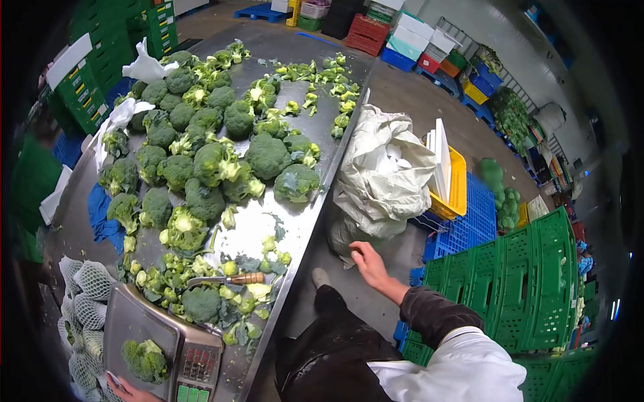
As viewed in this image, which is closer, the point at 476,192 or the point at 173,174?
the point at 173,174

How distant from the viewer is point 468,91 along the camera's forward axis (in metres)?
2.839

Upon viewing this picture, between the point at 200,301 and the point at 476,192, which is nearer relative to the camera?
the point at 200,301

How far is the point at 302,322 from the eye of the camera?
1.161 metres

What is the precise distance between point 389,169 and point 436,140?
0.454 m

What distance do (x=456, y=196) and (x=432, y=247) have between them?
1.535 feet

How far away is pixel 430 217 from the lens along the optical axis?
4.372 ft

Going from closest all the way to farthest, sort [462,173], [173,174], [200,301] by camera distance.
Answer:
[200,301] < [173,174] < [462,173]

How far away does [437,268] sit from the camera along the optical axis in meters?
1.208

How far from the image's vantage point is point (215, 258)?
48.5 centimetres

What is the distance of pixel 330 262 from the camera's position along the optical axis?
4.513 feet

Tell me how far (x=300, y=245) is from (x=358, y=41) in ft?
11.457

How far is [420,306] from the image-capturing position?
35.4cm

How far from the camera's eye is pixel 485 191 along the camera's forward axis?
1.924m

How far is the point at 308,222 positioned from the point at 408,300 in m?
0.345

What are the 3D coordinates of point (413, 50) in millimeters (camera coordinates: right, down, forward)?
(1391, -2314, 2294)

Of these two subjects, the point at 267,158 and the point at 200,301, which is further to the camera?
the point at 267,158

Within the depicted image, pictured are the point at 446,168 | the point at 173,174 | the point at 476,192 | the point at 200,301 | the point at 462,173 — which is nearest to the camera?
the point at 200,301

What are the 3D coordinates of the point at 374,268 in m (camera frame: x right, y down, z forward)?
(0.126, 0.163, 0.471)

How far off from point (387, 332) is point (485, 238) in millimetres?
1404

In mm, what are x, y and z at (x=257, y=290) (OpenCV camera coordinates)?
(-161, 222, 462)

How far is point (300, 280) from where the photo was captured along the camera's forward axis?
116.4 cm

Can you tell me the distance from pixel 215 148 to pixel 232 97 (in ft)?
1.070
